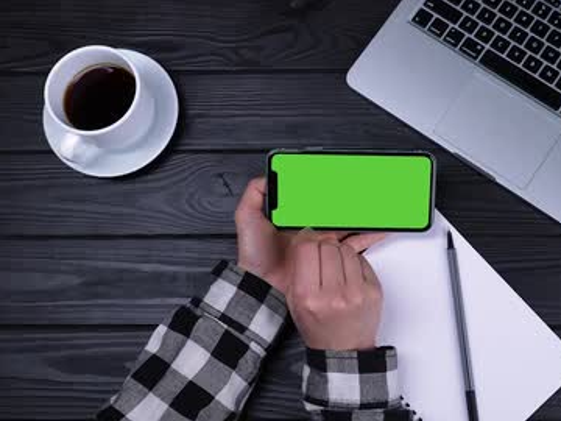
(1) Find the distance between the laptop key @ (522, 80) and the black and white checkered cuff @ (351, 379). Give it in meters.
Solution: 0.312
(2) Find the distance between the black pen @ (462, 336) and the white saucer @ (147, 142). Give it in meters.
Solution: 0.334
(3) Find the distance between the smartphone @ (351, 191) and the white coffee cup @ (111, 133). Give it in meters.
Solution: 0.211
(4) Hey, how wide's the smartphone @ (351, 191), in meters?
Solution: 0.069
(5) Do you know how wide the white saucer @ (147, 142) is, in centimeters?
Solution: 11.7
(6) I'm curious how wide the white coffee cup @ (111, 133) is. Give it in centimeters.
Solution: 8.6
